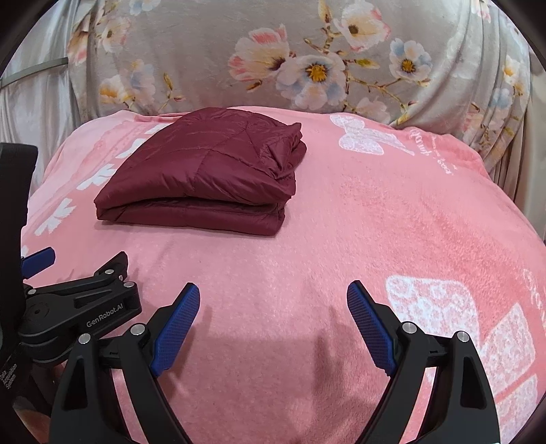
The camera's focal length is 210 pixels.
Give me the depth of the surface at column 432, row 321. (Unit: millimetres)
126
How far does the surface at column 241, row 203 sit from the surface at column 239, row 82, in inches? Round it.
21
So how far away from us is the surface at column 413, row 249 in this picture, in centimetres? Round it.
18
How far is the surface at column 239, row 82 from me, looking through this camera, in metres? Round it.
0.51
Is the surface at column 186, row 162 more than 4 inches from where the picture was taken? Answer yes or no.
yes
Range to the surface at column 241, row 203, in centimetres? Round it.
20
